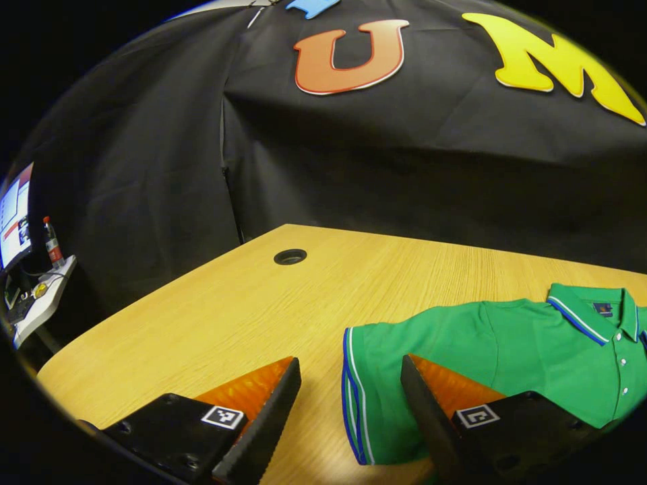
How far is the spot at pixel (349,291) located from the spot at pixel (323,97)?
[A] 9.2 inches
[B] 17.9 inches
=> B
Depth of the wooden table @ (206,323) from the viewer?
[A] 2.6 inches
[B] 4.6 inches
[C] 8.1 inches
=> C
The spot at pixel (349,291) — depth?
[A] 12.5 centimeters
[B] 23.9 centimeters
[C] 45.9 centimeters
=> B
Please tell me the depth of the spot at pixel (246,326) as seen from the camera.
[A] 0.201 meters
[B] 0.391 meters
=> A
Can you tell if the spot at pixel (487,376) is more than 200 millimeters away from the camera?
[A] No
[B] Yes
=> A
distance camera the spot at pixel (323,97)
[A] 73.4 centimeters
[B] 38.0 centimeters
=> B
